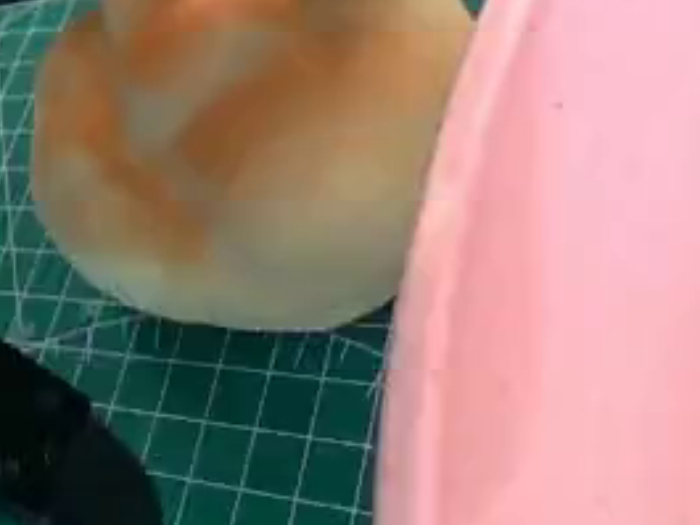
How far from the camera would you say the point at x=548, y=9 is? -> 0.067 m.
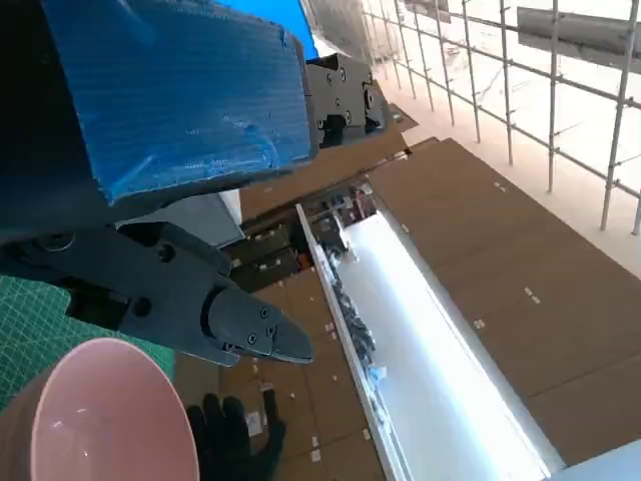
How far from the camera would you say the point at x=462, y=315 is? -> 2.185 m.
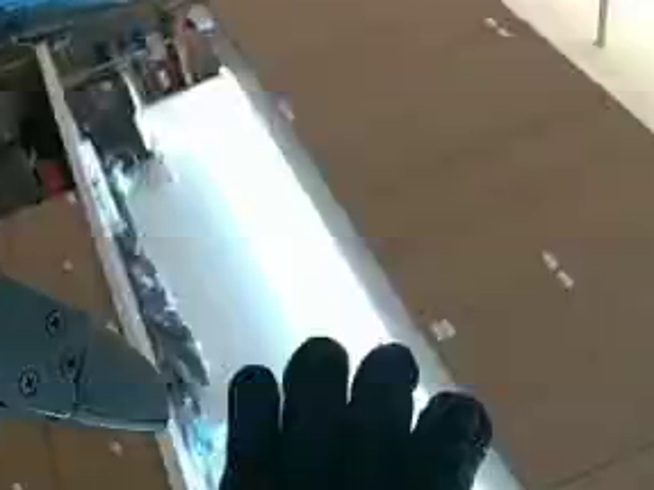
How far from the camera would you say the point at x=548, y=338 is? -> 2.212 m.
